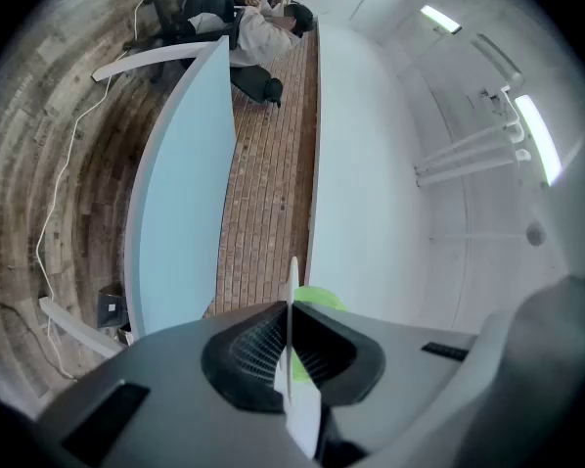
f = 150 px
Depth reading at point 311,241 (inches)?

41.2

Depth reading at point 318,239 (inches)?

40.6

Depth reading at point 166,226 (inches)?

12.2

Depth reading at point 304,185 (inches)?

45.3

Depth reading at point 227,230 (inches)?

38.6

Depth reading at point 360,193 (inches)?

44.9

Depth of point 293,212 from the viewer (inches)?

44.1

